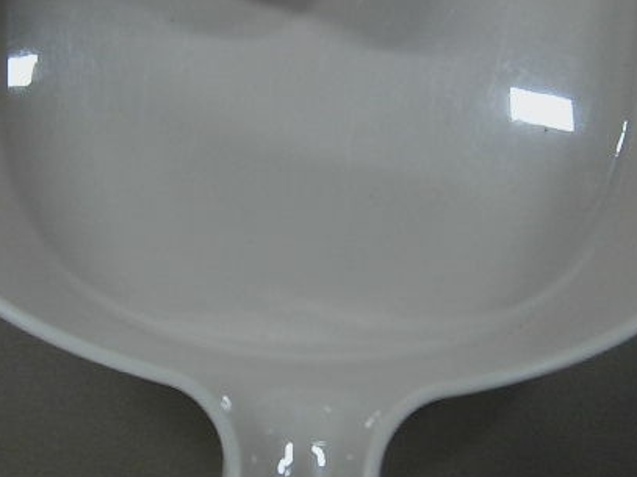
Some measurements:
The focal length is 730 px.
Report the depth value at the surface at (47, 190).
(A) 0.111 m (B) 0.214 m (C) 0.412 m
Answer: B
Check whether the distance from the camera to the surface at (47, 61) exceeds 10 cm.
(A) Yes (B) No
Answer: A
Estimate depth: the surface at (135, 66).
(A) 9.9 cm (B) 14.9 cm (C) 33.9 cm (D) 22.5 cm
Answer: D
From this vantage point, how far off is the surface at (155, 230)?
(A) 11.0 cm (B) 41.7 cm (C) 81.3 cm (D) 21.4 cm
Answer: D
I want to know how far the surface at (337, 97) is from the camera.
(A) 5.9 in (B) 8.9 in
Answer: B
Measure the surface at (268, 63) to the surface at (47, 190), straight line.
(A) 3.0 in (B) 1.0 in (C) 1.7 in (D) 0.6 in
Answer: A
